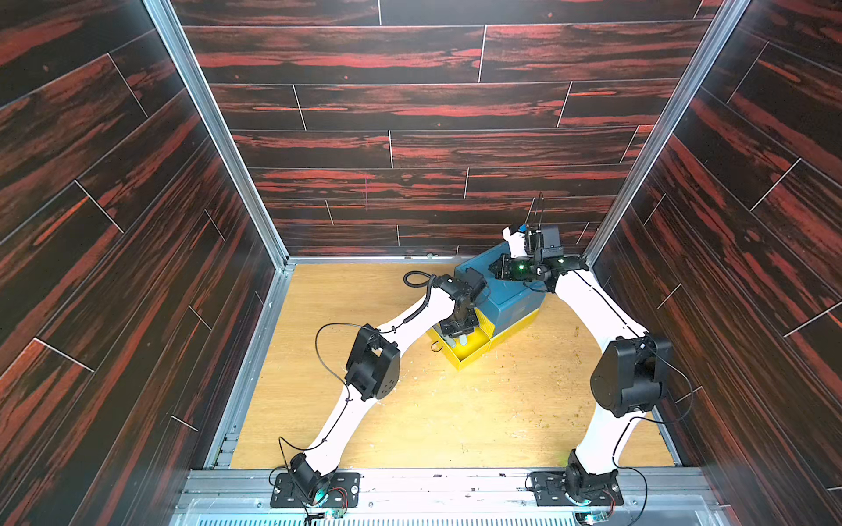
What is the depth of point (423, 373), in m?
0.94
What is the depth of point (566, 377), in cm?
93.5
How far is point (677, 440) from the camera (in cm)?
85.3
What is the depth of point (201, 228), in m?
0.82
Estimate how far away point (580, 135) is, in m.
0.89
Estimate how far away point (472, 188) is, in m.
1.01
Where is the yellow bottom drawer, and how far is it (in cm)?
(478, 342), 99.4 cm
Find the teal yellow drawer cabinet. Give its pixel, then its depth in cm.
(507, 303), 82.5 cm
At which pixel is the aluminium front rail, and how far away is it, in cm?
(388, 497), 74.6 cm
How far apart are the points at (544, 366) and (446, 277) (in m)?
0.46
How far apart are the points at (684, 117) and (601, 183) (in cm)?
24.2
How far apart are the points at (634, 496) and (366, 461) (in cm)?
63.1
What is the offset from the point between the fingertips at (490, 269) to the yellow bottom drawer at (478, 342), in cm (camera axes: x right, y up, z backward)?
-1.9, -22.1, -8.3
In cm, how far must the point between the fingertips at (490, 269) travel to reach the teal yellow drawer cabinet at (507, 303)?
13.0
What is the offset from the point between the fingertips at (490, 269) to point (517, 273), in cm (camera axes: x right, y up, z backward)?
4.0, -1.9, 12.2
